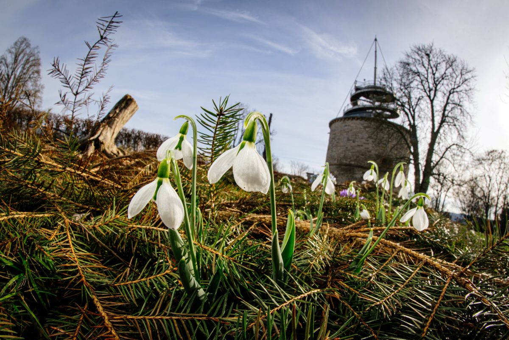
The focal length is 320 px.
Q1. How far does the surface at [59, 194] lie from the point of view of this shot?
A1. ~28.2 cm

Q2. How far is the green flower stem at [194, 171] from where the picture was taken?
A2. ~19.8 cm

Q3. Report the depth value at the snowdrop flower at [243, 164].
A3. ~16.9 cm

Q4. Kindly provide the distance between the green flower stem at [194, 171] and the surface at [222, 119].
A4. ~7.2 cm

